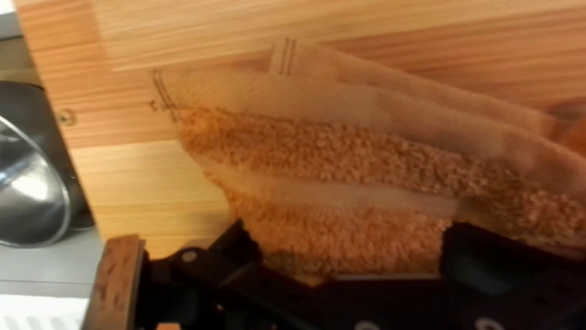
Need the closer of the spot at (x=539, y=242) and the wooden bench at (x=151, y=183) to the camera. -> the spot at (x=539, y=242)
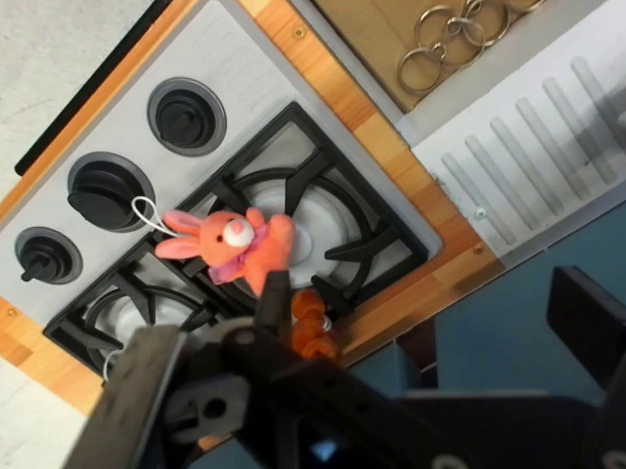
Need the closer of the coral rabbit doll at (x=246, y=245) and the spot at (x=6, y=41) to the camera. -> the coral rabbit doll at (x=246, y=245)
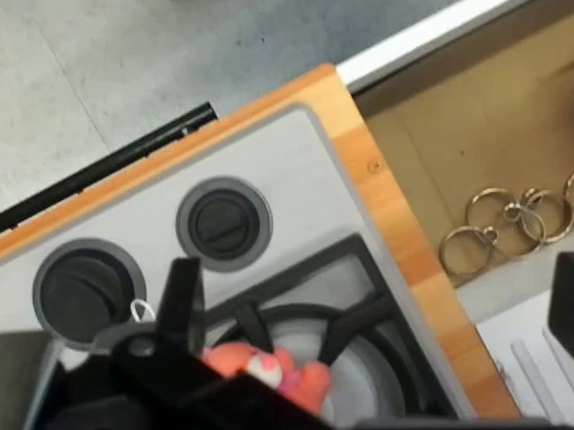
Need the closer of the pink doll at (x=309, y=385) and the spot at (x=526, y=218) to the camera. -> the pink doll at (x=309, y=385)
